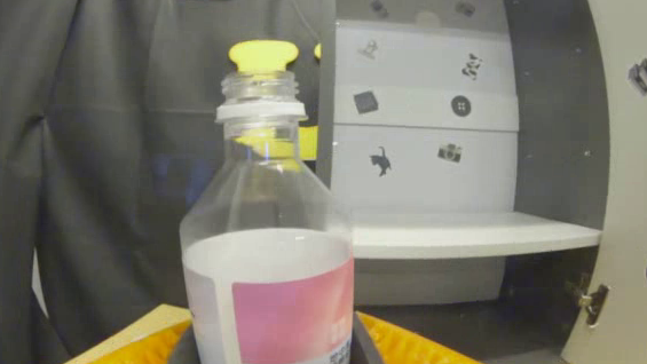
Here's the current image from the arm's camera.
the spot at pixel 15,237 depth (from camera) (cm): 69.5
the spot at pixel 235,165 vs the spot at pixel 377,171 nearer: spot at pixel 235,165
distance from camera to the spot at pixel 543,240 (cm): 38.0
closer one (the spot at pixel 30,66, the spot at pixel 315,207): spot at pixel 315,207
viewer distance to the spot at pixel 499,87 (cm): 65.1
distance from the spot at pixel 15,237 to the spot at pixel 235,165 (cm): 97.5
